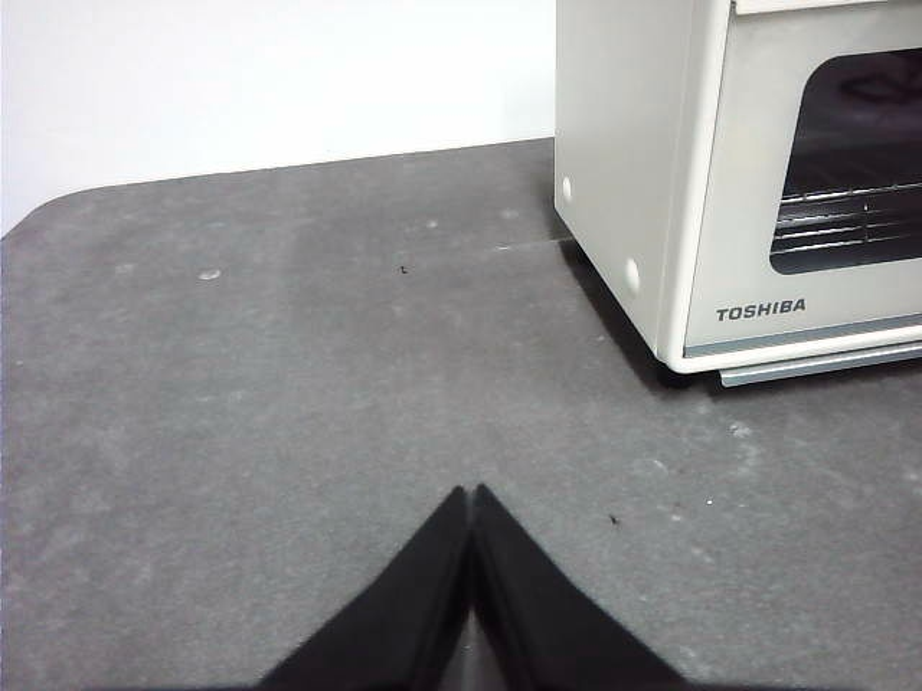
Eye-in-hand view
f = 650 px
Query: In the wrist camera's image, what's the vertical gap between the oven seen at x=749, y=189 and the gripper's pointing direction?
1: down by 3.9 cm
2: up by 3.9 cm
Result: 2
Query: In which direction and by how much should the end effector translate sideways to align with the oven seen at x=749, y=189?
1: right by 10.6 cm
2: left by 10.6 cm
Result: 1
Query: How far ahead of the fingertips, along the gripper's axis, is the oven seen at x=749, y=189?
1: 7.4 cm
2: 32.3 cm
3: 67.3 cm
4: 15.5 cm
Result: 4
